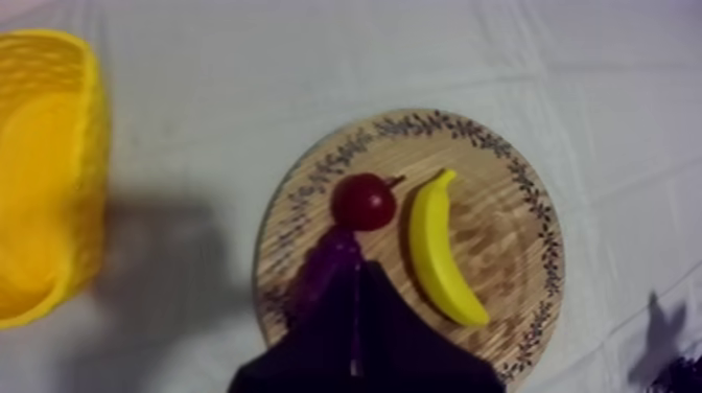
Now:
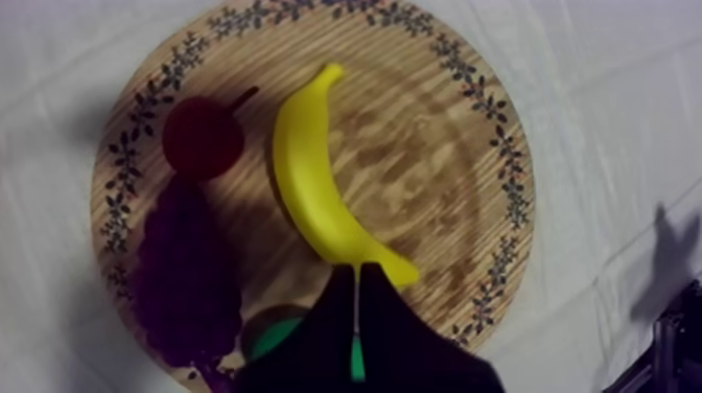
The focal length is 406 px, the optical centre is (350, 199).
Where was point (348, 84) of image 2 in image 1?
[455, 184]
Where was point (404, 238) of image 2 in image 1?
[479, 294]
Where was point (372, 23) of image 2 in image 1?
[474, 145]
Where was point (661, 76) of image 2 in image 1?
[659, 196]
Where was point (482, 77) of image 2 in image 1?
[537, 190]
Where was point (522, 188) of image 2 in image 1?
[557, 268]
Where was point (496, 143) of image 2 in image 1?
[542, 235]
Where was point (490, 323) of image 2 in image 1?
[529, 364]
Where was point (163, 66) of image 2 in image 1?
[338, 146]
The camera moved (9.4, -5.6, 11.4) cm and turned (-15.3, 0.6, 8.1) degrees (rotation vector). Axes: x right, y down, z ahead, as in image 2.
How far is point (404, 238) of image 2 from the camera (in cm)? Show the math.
Match in image 1: (479, 294)
Lens distortion: too large to triangulate
Estimated depth ~ 28.5 cm
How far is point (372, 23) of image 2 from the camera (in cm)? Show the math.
Match in image 1: (474, 145)
Lens distortion: too large to triangulate
Estimated depth ~ 26.3 cm
